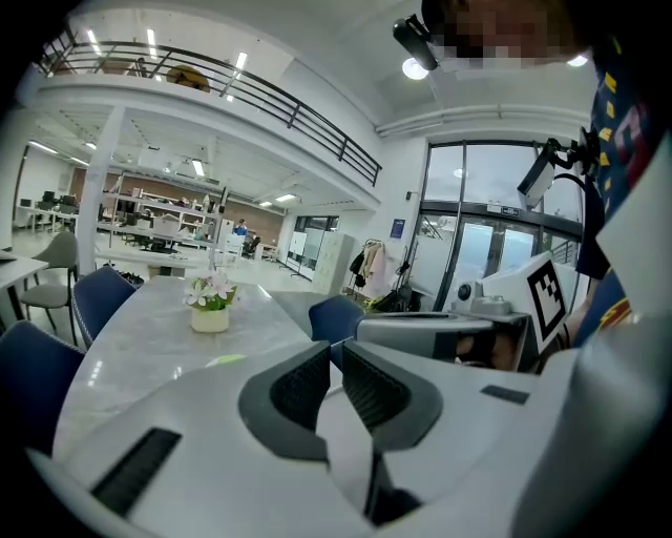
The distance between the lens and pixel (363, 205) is 12.7ft.
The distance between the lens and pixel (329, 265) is 14.6ft.
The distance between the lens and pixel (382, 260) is 11.1ft.
